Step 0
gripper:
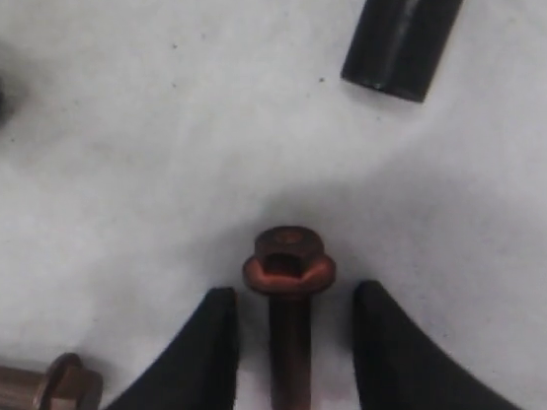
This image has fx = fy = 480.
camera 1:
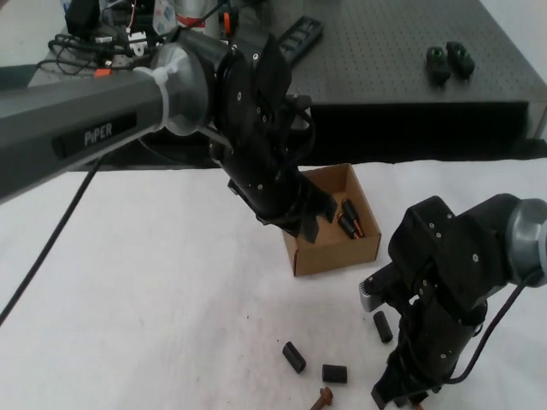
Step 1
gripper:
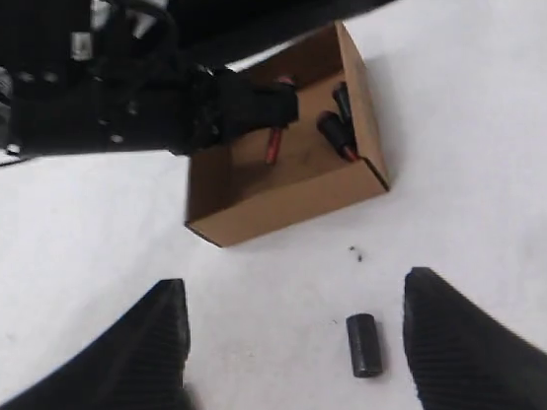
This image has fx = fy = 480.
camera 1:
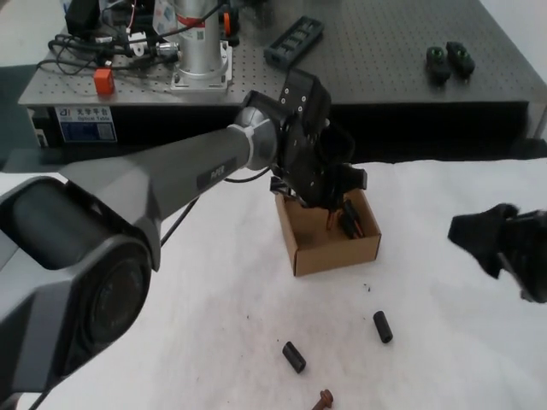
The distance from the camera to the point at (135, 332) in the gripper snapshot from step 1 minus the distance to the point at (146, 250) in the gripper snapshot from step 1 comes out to -0.427 m.
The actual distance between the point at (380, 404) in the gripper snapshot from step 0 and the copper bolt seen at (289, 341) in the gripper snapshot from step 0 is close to 0.022 m.
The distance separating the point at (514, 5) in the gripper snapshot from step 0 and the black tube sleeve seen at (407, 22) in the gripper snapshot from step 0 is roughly 0.026 m.
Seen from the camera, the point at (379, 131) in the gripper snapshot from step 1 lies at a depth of 0.424 m.
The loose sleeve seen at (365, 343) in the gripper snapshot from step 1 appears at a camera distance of 0.322 m.
